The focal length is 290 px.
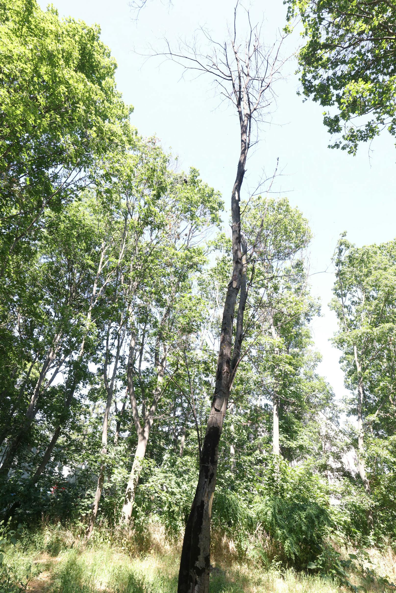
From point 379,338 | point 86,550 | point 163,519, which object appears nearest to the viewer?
point 86,550

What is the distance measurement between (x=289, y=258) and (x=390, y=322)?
19.9 feet

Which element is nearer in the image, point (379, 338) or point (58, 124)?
point (58, 124)

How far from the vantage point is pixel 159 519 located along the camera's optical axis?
7.95 meters

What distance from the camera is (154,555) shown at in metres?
6.45

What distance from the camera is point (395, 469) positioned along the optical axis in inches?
460

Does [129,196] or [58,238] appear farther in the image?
[58,238]

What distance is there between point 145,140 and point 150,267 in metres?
5.11

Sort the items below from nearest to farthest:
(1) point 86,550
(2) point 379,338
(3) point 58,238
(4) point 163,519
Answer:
(1) point 86,550, (4) point 163,519, (3) point 58,238, (2) point 379,338

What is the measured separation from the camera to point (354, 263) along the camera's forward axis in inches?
677

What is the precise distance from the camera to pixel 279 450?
15062 millimetres

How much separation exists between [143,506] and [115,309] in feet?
20.0

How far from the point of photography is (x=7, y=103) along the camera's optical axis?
5.90 m

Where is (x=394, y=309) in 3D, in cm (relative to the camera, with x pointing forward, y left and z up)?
(1508, -1019, -68)

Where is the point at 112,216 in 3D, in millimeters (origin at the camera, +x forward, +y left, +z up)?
(12055, 3549, 3325)

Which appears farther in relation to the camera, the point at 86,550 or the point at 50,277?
the point at 50,277

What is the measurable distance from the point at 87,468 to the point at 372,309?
50.9ft

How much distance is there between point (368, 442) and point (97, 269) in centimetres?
1501

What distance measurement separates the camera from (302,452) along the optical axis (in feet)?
55.5

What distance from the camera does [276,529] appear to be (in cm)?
679

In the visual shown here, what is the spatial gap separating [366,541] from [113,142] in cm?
1529

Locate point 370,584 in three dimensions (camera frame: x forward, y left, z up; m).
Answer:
(5.37, -3.19, -5.33)

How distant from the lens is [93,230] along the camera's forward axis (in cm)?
1292
